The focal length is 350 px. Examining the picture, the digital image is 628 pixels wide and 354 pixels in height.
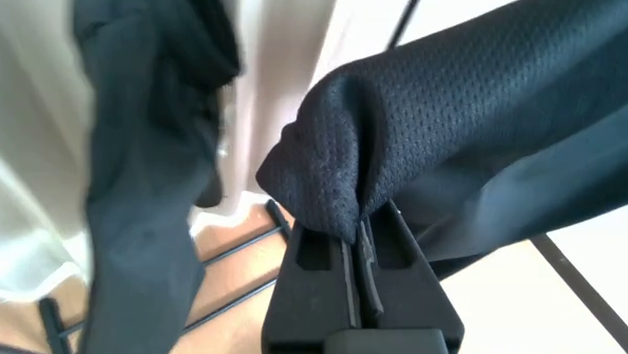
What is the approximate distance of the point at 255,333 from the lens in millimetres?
1115

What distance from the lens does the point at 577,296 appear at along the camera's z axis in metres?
1.446

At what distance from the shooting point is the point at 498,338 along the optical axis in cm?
129.7

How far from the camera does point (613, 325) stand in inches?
52.96

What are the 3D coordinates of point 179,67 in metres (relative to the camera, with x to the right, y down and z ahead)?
(-0.108, -0.088, 0.275)

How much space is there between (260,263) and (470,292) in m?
0.856

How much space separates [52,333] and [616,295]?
1984mm

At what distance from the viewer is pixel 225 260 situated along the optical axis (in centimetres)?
122.0

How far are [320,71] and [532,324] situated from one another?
4.349 ft

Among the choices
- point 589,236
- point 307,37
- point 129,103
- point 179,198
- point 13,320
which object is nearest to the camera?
point 129,103

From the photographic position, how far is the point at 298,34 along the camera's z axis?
693 millimetres

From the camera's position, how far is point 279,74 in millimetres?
786

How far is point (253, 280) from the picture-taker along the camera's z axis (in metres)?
1.205

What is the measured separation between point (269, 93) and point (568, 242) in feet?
4.561

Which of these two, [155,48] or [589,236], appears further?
[589,236]

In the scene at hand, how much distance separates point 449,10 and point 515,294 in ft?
3.936

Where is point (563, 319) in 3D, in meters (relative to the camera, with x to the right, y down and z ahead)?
(1.030, 0.590, 1.387)

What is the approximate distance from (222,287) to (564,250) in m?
1.406

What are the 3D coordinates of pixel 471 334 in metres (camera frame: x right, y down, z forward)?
(0.592, 0.594, 1.271)

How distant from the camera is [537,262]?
151.5 centimetres

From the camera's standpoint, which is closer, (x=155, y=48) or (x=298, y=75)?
(x=155, y=48)

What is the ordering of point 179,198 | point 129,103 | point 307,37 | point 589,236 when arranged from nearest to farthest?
point 129,103 < point 179,198 < point 307,37 < point 589,236

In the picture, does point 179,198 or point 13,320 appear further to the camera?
point 13,320
